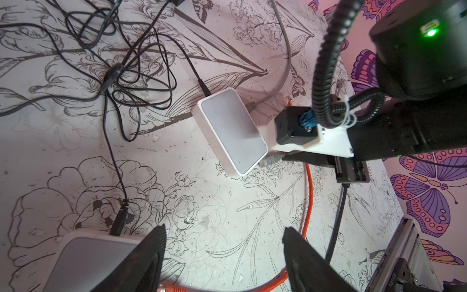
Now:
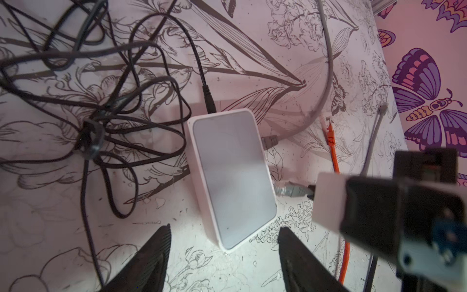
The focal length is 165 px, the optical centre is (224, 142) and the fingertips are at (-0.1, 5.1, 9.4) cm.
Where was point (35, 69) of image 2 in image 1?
[73, 47]
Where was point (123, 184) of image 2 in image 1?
[130, 122]
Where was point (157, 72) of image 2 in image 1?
[150, 55]
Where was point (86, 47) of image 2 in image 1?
[104, 36]
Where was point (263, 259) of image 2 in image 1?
[237, 191]
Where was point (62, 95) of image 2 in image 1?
[89, 63]
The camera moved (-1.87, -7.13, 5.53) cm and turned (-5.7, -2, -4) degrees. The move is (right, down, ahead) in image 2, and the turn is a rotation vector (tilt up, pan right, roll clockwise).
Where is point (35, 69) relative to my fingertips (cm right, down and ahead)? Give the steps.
Same point in image 1: (73, 47)
Lens distortion: small, but non-square pixels can throw off triangulation
Depth ≈ 10.2 cm
Right of the camera ≈ -11.8 cm
Down from the camera ≈ -4.2 cm
From the fingertips = (right, down, depth) - fingertips = (-11.8, -4.2, 10.2) - (-0.1, 5.1, 9.4) = (-11.7, -9.3, 0.8) cm
Between the fingers? no
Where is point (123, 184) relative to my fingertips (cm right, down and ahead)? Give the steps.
Same point in image 1: (130, 122)
Lens distortion: small
With the camera's turn undone = (130, 122) rotated by (5.7, 2, 4) degrees = (138, 99)
Disparity in y = 99 - 184 = -85 px
Pixels from centre = 99 - 142 = -43 px
Depth = (focal length · move down - pixels from centre · move ahead) / disparity = (165 · (-7.13) - (-43) · 5.53) / (-85) = (-1176.45 - (-237.79)) / (-85) = -938.66 / (-85) = 11.0 cm
Right of the camera ≈ -6.7 cm
Down from the camera ≈ 2.6 cm
From the fingertips = (right, down, depth) - fingertips = (-6.7, 2.6, 11.0) - (-0.1, 5.1, 9.4) = (-6.6, -2.5, 1.6) cm
Between the fingers? no
